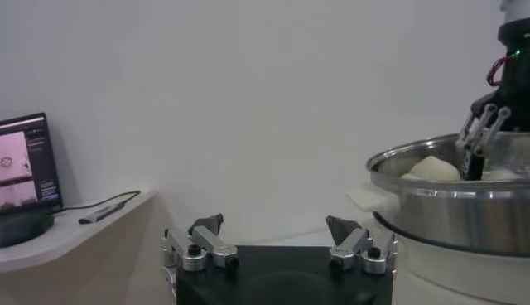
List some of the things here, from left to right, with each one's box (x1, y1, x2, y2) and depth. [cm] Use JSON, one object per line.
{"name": "black laptop", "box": [0, 114, 62, 247], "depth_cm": 71.1}
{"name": "stainless steel steamer pot", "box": [350, 133, 530, 257], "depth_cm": 24.9}

